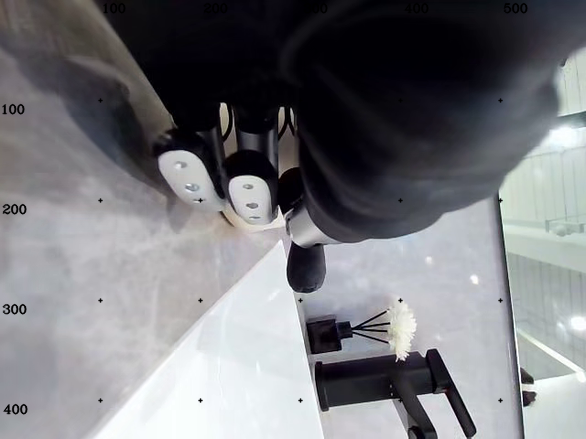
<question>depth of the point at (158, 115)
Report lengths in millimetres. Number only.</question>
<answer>107</answer>
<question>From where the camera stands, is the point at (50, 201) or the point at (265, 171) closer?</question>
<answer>point at (50, 201)</answer>
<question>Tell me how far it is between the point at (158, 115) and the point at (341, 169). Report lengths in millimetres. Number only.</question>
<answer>83</answer>
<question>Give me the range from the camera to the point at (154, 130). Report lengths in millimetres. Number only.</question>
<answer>102</answer>
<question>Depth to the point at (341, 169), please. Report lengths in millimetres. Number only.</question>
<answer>63</answer>
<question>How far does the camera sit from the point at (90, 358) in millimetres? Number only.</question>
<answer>68</answer>
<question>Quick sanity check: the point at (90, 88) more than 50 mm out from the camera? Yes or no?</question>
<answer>yes</answer>
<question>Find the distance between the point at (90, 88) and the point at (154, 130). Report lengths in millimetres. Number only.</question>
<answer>28</answer>
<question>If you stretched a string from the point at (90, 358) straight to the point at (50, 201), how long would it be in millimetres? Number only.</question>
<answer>38</answer>
